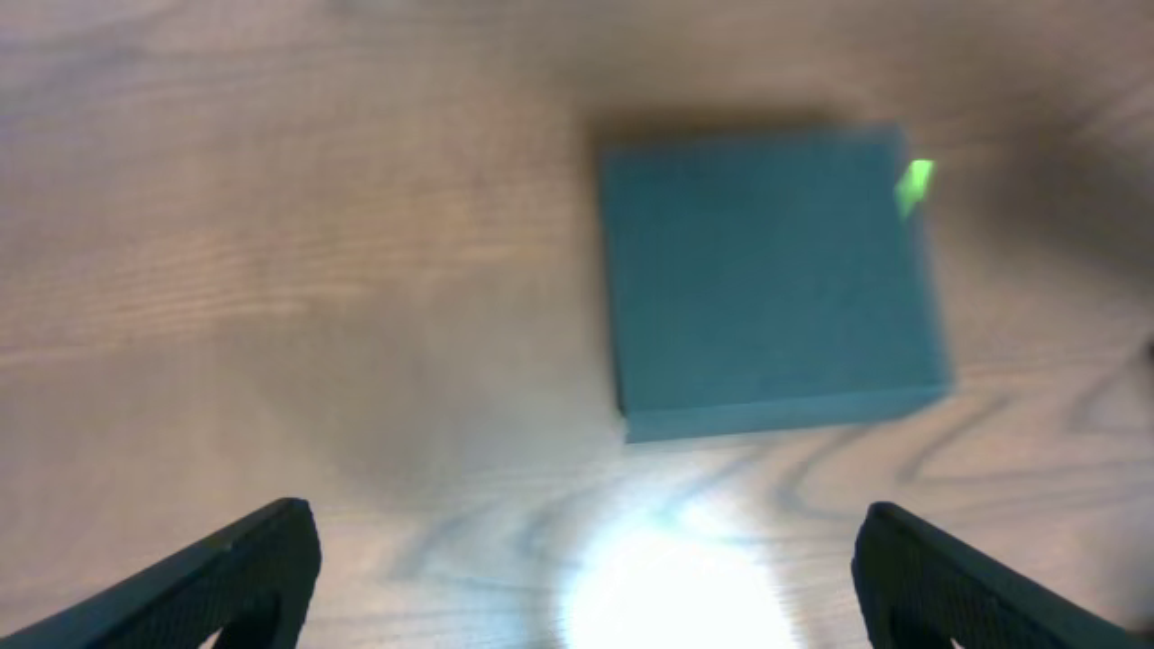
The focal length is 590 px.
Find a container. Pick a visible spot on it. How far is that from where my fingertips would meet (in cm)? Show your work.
Where the fingertips would meet: at (575, 532), depth ≈ 9.5 cm
Container: at (767, 280), depth ≈ 38.5 cm
Forward = object depth − fingertip depth = 38.5 − 9.5 = 29.0 cm
Right of the fingertips ≈ 12.3 cm
Down from the fingertips ≈ -6.3 cm
Straight-line distance = √(forward² + right² + down²) = √(29.0² + 12.3² + (-6.3)²) = 32.1 cm
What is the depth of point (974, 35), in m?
0.48
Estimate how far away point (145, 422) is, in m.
0.47
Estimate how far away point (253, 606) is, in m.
0.08
